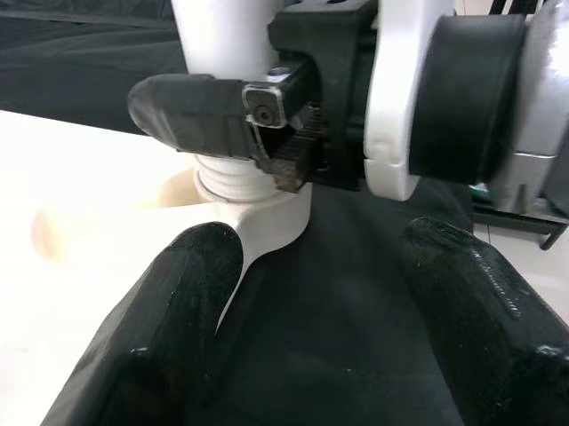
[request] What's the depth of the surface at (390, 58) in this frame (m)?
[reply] Maybe 0.08 m.
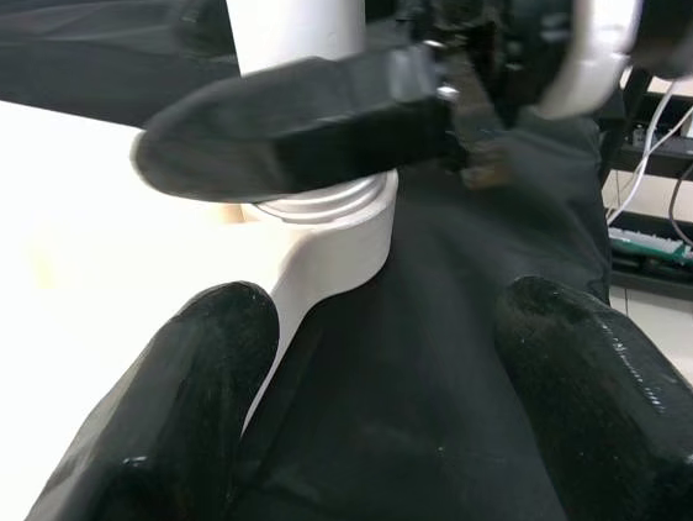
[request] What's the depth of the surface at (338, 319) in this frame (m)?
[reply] Maybe 0.22 m.
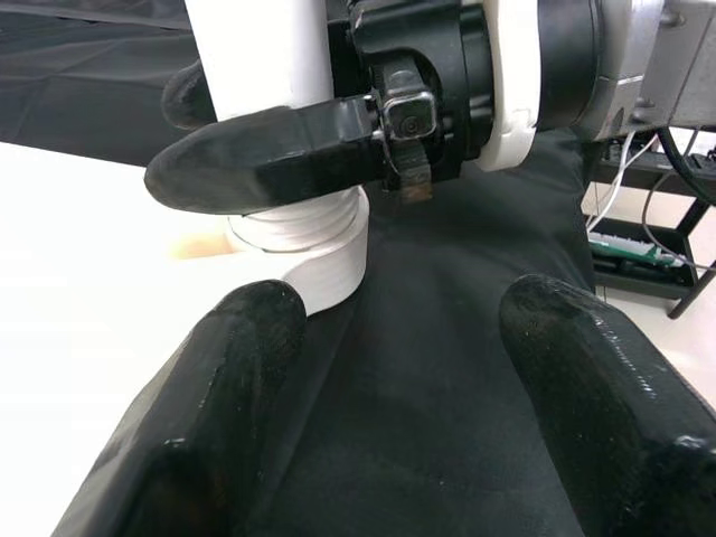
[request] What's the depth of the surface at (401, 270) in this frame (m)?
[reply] Maybe 0.24 m.
